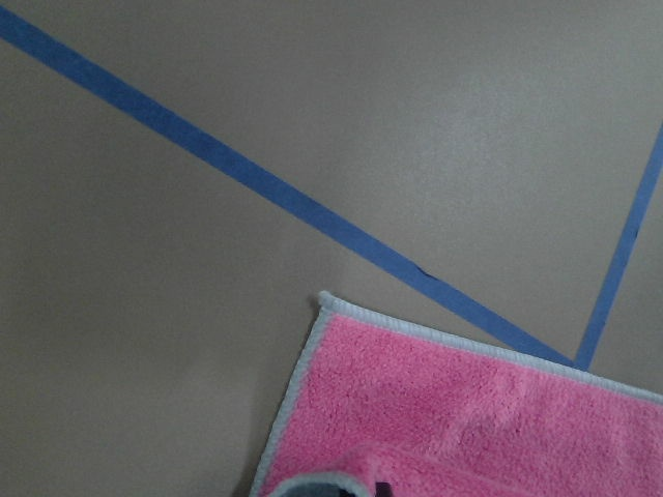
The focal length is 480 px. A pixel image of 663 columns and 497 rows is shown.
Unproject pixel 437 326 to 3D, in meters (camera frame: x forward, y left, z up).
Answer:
(0.216, -0.048, -0.034)

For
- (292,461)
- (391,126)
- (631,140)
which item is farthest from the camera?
(631,140)

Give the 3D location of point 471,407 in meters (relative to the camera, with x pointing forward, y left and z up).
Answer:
(0.215, -0.063, -0.070)

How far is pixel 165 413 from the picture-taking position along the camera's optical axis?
0.181 metres

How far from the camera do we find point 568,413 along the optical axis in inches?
9.17

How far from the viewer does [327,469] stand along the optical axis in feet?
0.637

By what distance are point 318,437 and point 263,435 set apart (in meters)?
0.022

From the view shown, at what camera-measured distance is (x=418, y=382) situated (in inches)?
8.26

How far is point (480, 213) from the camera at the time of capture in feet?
0.739

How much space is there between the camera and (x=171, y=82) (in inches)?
7.34

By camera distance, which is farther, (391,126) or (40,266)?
(391,126)

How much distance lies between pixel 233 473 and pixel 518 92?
215 mm

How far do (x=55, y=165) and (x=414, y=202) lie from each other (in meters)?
0.144

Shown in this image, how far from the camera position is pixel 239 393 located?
7.46 inches

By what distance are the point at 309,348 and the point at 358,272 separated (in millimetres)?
38

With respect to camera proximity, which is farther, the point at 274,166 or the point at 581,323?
the point at 581,323

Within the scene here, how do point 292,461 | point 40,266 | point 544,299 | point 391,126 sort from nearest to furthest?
point 40,266 → point 292,461 → point 391,126 → point 544,299

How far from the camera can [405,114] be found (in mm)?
216

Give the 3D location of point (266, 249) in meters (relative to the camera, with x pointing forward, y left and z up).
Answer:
(0.195, 0.026, 0.001)

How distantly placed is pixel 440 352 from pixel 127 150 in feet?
0.505

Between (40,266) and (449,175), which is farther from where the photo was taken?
(449,175)

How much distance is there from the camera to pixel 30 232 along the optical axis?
6.70 inches

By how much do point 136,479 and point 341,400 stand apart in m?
0.082
